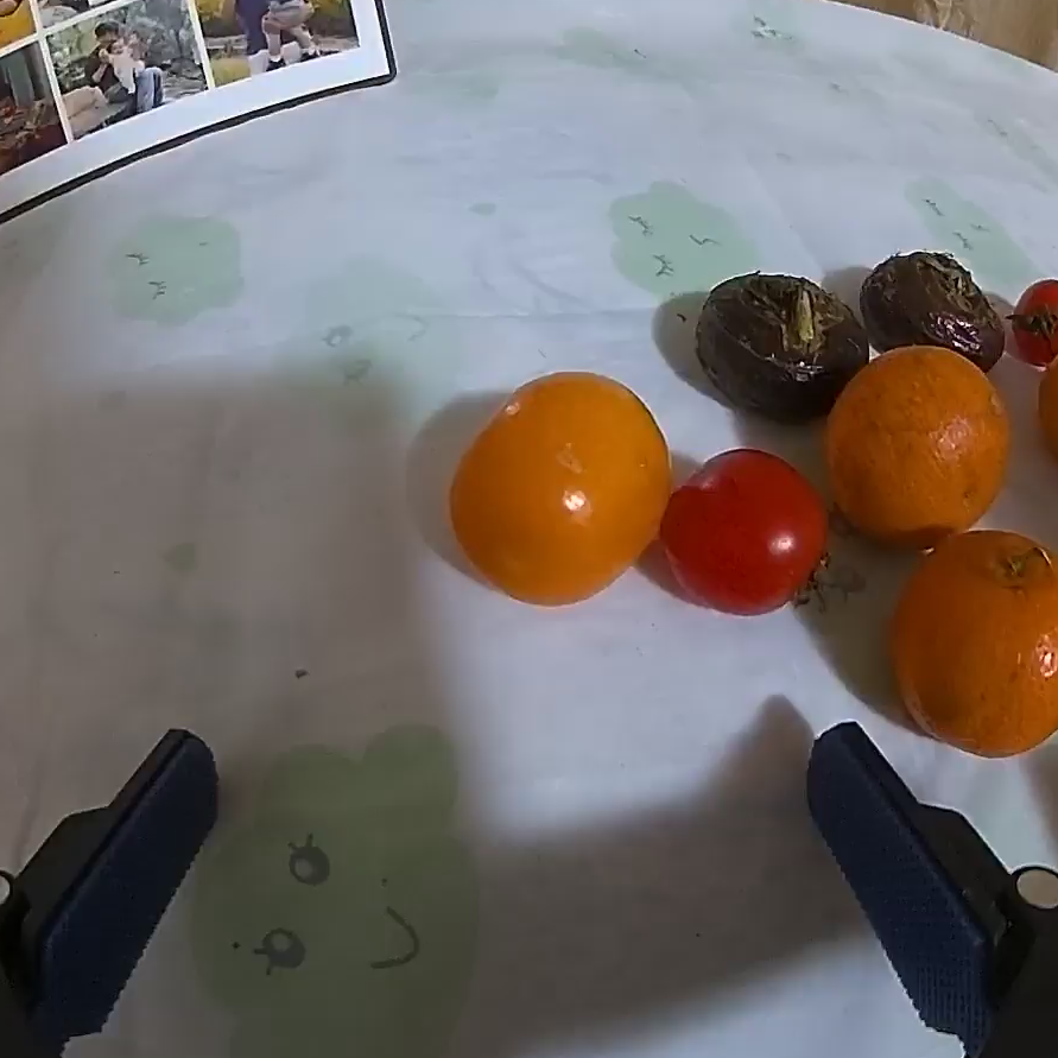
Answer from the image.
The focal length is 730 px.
Going by the photo, to move the small orange at 561,492 to where the small red tomato at 745,534 is, would you go right or left?
right
is the small orange at 561,492 too wide for a gripper opening of 1 cm?
yes
